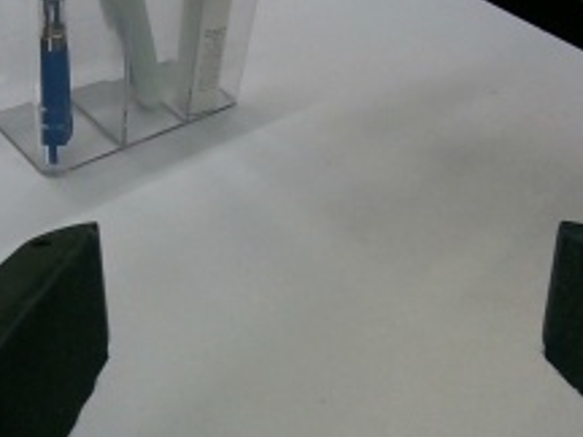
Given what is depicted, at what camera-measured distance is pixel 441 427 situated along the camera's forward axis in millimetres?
225

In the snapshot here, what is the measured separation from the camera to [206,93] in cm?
32.0

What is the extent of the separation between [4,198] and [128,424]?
0.403 ft

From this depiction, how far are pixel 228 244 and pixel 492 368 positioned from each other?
0.127 m

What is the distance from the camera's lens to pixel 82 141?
27.4 centimetres

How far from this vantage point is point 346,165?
33.1 cm

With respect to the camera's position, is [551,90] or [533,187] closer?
[533,187]

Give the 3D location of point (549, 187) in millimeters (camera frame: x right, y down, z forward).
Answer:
(158, -19, 361)

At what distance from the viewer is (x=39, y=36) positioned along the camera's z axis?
22.3cm

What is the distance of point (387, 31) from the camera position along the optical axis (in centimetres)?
47.3

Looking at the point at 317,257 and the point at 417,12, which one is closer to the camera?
the point at 317,257

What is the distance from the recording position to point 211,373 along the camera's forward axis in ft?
0.720

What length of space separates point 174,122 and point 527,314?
203mm

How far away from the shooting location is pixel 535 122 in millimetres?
415

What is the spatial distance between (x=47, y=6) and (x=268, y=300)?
145 millimetres

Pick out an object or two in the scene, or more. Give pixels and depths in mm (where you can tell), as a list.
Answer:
- clear plastic organiser (222, 17)
- blue pen (52, 63): 234 mm

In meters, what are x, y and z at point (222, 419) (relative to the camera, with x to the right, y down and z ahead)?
(-0.024, 0.071, 0.208)

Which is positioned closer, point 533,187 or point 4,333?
point 4,333
